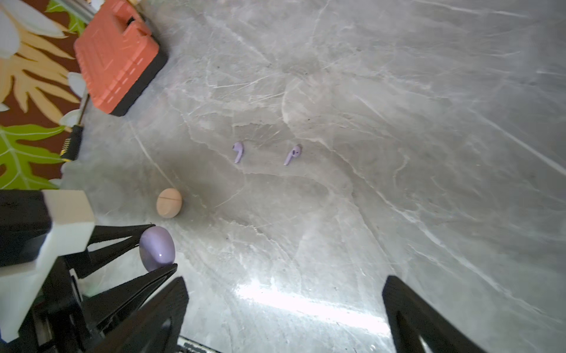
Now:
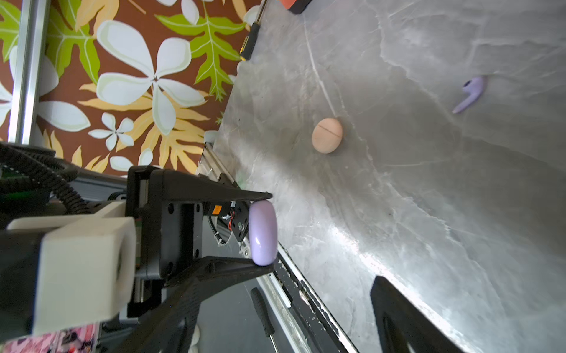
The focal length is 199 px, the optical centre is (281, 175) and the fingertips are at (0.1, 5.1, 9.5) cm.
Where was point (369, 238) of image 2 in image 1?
[221, 263]
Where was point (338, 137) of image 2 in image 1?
[178, 200]
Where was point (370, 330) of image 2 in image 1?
[245, 334]
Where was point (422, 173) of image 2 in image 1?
[234, 203]
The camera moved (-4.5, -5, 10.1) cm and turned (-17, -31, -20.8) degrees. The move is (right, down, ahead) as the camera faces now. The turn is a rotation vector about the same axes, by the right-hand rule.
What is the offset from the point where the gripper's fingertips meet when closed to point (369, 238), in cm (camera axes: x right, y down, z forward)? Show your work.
Match in image 1: (221, 263)
Lens distortion: small
With the camera's turn undone = (221, 263) rotated by (17, 31, 20.8) degrees = (316, 192)
Parallax in x = 316 - 369 = -53 px
Pixels from centre = 316 - 281 = 35 px
Depth = (focal length × move right - pixels from centre × move ahead) / parallax = (199 × (-4.5) - 35 × 10.1) / (-53) = (-895.5 - 353.5) / (-53) = -1249 / (-53) = 23.6 cm
Right of the camera ≈ 10.5 cm
Down from the camera ≈ 7.0 cm
Offset = (right, down, depth) - fingertips = (10.5, 7.0, 23.6) - (0.1, 5.1, 9.5) = (10.4, 1.9, 14.1) cm
Is that point where the fingertips would close? no
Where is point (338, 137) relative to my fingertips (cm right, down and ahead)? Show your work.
Match in image 1: (178, 200)
Lens distortion: small
With the camera's turn undone = (178, 200) rotated by (17, 31, 20.8) degrees = (300, 124)
Parallax in x = 300 - 338 = -38 px
Pixels from centre = 300 - 281 = 19 px
Depth = (focal length × move right - pixels from centre × move ahead) / parallax = (199 × (-4.5) - 19 × 10.1) / (-38) = (-895.5 - 191.9) / (-38) = -1087.4 / (-38) = 28.6 cm
Right of the camera ≈ 8.2 cm
Down from the camera ≈ -5.1 cm
Offset = (right, down, depth) - fingertips = (8.2, -5.1, 28.6) - (0.1, 5.1, 9.5) = (8.1, -10.2, 19.1) cm
Is that point where the fingertips would close? no
